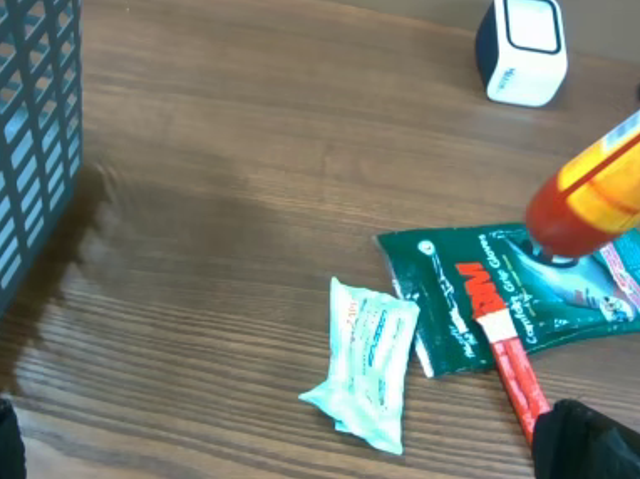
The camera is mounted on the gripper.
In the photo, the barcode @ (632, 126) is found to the right of the gripper.
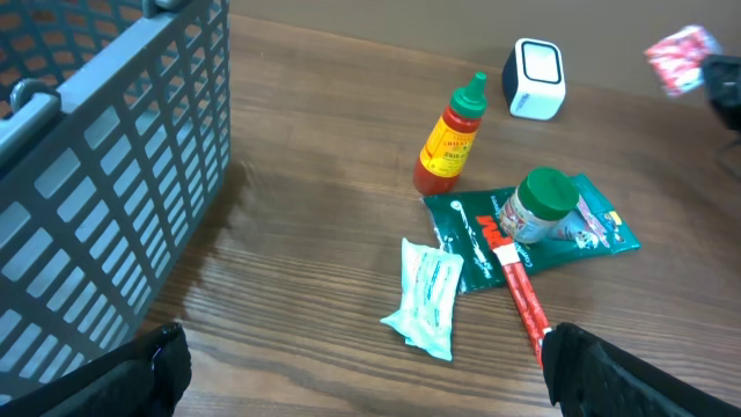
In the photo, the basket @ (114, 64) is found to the left of the gripper.
